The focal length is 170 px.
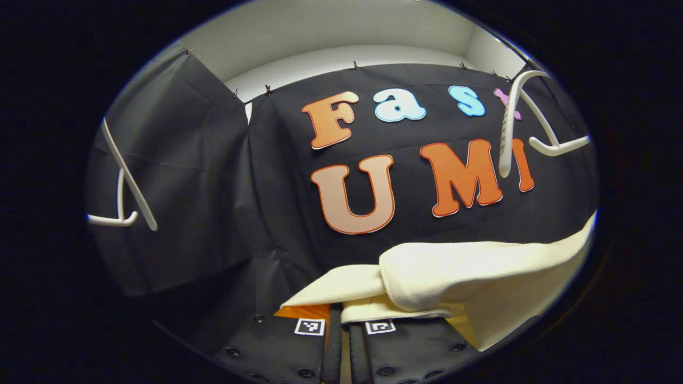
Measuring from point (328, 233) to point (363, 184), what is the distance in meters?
0.251

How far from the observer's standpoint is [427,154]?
55.1 cm

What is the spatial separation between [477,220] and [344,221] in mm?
508

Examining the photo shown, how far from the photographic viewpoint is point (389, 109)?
0.619 m

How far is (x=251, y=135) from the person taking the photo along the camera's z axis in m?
0.808

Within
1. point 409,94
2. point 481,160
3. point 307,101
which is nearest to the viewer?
point 481,160

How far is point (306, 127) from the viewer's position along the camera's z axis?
71.2 cm

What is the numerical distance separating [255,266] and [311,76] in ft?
3.931

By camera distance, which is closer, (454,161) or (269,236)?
(454,161)

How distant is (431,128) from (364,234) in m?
0.533

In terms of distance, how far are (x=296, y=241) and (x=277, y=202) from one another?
216 millimetres

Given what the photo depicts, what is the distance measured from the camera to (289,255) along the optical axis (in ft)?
2.268

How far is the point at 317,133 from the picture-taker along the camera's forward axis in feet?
2.286

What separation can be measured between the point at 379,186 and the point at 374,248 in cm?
25.4

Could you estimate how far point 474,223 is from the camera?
47.3 cm

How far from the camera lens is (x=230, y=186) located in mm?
651

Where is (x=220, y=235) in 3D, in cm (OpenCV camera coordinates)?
(-47.0, 18.4, 52.9)

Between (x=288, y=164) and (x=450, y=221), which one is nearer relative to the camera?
(x=450, y=221)

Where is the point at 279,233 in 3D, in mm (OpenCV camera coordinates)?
(-272, 199, 710)

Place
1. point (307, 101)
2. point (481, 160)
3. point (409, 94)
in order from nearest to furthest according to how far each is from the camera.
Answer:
point (481, 160) → point (409, 94) → point (307, 101)

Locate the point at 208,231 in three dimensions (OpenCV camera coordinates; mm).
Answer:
(-486, 155, 474)

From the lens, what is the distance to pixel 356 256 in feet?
1.951

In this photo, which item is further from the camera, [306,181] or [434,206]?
[306,181]
